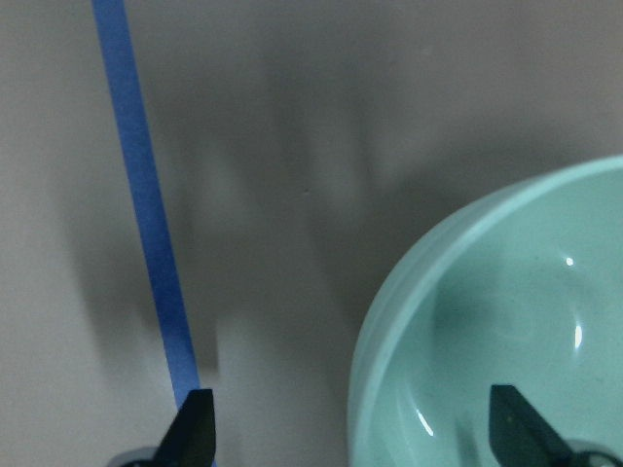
Input: So is the spot at pixel x=169, y=102 further from the camera than 3in, would you say?
Output: Yes.
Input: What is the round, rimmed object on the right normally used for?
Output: It looks like a bowl, which is normally used for holding food.
Input: Does the green bowl at x=515, y=312 sit beyond the 20in mark from the camera?
Output: No.
Input: What's the depth of the spot at pixel x=324, y=278 in this frame? Report lengths in inches. Round it. Just the number.
Output: 7
Input: Please report the distance between the lens and the spot at pixel x=57, y=352. Report lengths in inches. Round it. Just the number.
Output: 6
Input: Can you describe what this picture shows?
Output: A close view of a pale green bowl on a greyish surface with a blue stripe on the left, with dark gripper tips at the bottom edge.
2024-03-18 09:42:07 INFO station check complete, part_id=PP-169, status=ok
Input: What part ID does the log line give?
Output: PP-169
